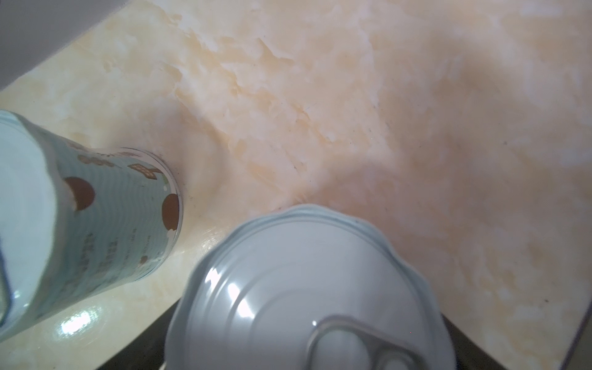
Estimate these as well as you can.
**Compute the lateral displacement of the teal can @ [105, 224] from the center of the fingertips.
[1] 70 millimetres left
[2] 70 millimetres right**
[1] 70 millimetres left

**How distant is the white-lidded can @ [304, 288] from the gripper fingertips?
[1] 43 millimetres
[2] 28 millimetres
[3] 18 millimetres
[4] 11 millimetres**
[1] 43 millimetres

